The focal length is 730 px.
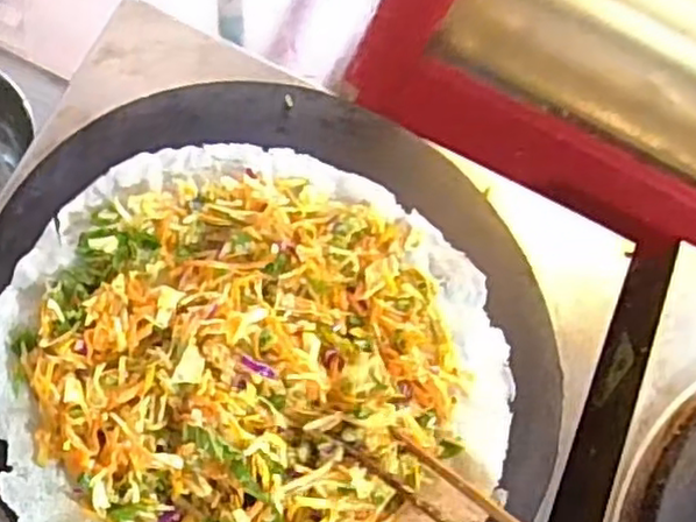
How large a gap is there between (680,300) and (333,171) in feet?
0.899

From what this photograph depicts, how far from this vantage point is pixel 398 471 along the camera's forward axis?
0.452m

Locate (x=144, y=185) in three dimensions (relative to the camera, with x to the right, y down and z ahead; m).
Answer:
(-0.137, -0.051, 0.489)

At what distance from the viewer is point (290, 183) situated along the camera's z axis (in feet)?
1.711

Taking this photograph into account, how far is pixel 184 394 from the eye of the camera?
42.2 centimetres

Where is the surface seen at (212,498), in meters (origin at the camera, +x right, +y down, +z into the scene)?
(-0.078, 0.138, 0.408)

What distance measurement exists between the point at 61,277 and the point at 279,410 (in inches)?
6.30

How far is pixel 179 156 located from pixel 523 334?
10.44 inches

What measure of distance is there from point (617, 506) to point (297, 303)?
0.258 metres

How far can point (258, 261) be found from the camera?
0.477 meters

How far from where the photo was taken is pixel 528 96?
2.155ft

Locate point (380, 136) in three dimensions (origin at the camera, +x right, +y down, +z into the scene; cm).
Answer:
(1.8, -8.6, 57.2)

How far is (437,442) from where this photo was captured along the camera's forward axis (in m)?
0.469

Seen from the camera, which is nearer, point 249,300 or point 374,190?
point 249,300

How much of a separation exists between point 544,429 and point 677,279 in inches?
7.05

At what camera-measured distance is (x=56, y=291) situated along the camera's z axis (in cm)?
42.9

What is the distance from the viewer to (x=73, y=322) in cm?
42.1

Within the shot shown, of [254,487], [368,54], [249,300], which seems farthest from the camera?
[368,54]

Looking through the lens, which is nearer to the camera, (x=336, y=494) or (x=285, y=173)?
(x=336, y=494)

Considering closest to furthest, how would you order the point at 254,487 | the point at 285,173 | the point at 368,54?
the point at 254,487, the point at 285,173, the point at 368,54

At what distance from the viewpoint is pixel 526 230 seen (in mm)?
624

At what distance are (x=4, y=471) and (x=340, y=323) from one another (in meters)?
0.232

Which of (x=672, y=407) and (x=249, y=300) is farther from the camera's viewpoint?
(x=672, y=407)
